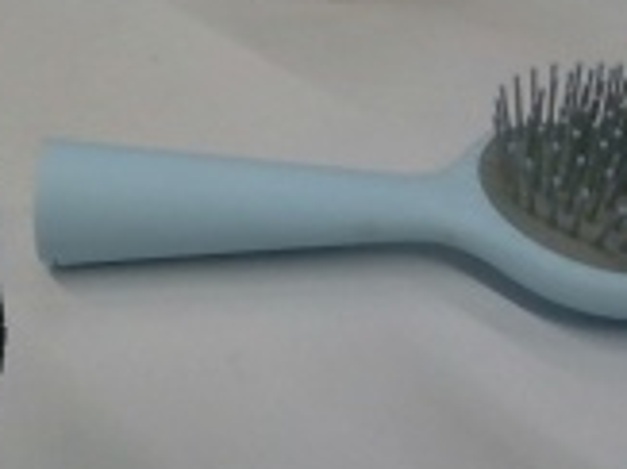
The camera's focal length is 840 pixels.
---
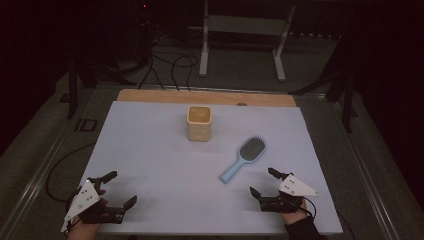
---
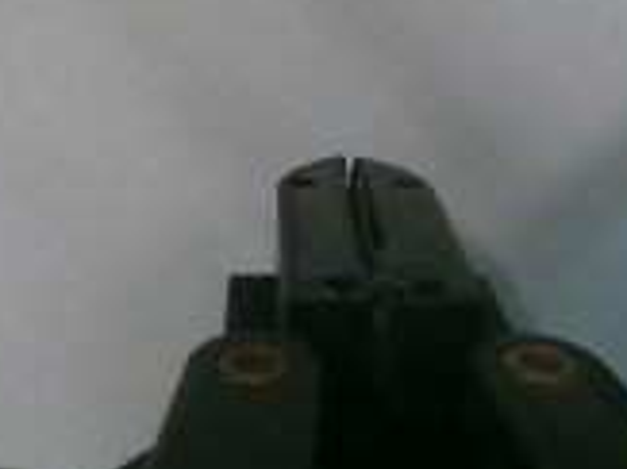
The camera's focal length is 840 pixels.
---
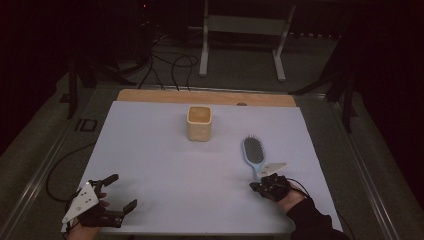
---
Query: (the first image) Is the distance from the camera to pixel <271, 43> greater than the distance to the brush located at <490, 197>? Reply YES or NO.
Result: YES
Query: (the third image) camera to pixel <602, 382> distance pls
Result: 7.3cm.
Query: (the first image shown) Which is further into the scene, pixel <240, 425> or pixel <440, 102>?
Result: The farther one is pixel <440, 102>.
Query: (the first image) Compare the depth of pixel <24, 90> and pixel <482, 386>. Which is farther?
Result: Pixel <24, 90> is farther.
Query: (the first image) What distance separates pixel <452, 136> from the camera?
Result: Estimated at 26.4cm.
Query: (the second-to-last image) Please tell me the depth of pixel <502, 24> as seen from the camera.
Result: Roughly 13.4cm.
